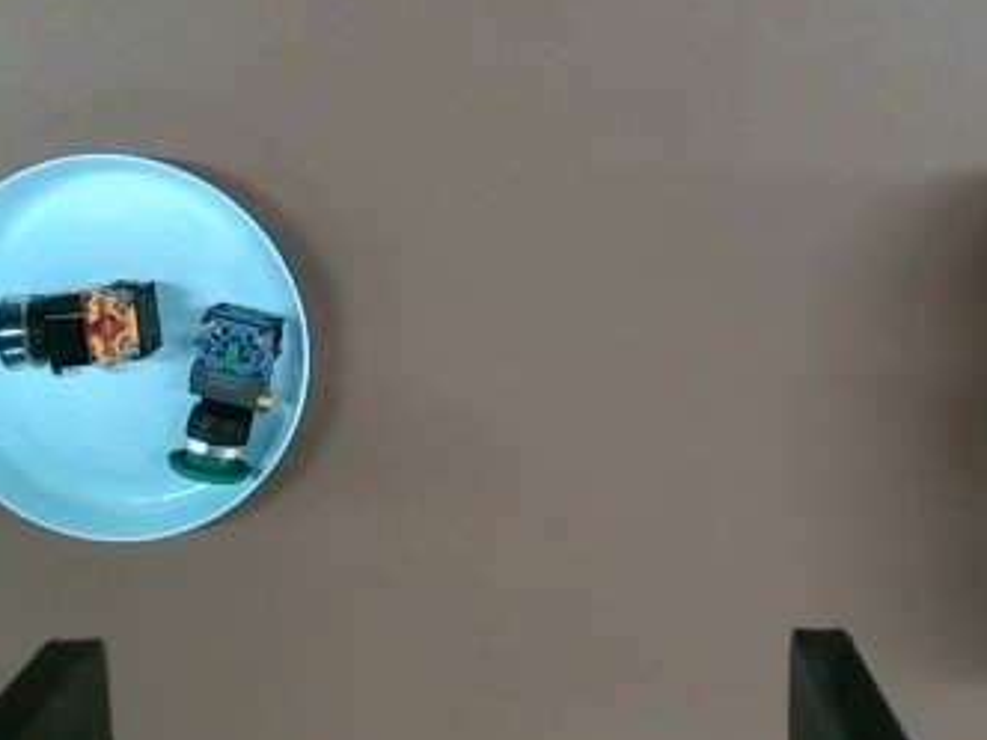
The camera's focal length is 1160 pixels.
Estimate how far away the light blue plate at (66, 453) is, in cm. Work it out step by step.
Real span: about 18.2 cm
Edges: (111, 156), (111, 539)
Span in the image = 539 - 156 = 383 px
Distance = focal length * real span / span in the image = 1160 * 18.2 / 383 = 55.1 cm
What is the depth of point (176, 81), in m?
0.536
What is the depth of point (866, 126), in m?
0.534
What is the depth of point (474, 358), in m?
0.551
